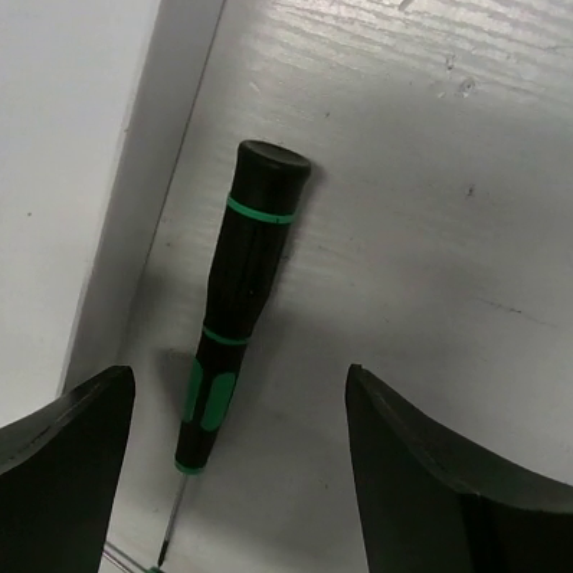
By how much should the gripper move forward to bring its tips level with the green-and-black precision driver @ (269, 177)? 2.3 centimeters
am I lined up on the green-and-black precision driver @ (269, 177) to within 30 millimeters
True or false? false
